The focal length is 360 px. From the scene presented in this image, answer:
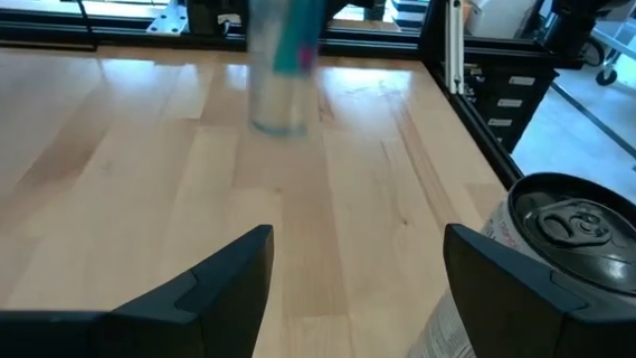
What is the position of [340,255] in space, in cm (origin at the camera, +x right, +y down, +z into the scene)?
(1.8, 6.2, 29.5)

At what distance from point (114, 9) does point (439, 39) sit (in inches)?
20.91

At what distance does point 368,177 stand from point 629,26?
9.165 ft

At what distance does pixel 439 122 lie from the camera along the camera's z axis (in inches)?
18.14

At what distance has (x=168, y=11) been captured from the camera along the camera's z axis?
1.954ft

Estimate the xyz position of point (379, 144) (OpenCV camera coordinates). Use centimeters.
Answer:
(7.0, -3.9, 41.3)

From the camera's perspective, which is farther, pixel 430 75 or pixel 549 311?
pixel 430 75

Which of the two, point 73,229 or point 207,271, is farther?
point 73,229

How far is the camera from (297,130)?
1.375 ft

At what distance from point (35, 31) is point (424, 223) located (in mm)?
590

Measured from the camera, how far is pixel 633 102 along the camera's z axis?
2.404 metres

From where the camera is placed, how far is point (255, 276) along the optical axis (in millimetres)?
86

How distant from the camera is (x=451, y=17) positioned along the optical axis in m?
0.526

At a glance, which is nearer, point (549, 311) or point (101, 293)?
point (549, 311)

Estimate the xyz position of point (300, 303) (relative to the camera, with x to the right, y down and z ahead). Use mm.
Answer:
(-13, 89, 260)

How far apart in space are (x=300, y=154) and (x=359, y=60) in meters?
0.262

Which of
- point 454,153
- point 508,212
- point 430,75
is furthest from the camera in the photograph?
point 430,75

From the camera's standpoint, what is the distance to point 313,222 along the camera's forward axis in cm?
31.8

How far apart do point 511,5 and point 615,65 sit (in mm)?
923

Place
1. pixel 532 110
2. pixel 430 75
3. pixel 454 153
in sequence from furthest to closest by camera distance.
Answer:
pixel 532 110 > pixel 430 75 > pixel 454 153

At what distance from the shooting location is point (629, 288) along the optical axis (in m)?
0.110

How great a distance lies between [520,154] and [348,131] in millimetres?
1738

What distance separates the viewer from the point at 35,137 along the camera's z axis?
36.9cm
